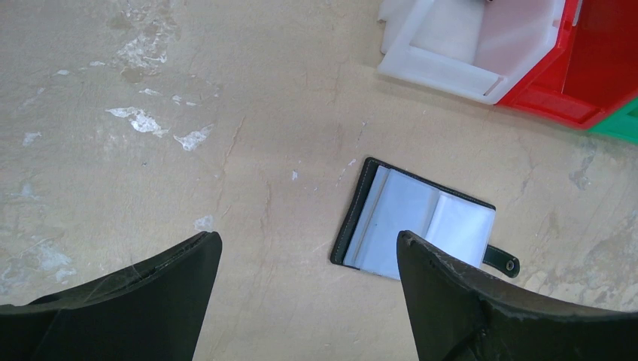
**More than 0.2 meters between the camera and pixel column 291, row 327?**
Yes.

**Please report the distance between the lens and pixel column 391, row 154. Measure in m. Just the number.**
0.306

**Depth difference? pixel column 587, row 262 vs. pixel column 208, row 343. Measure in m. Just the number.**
0.120

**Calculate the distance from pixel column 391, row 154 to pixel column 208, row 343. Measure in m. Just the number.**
0.236

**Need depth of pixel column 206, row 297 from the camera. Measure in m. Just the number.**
0.129

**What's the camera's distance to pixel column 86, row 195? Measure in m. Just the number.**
0.240

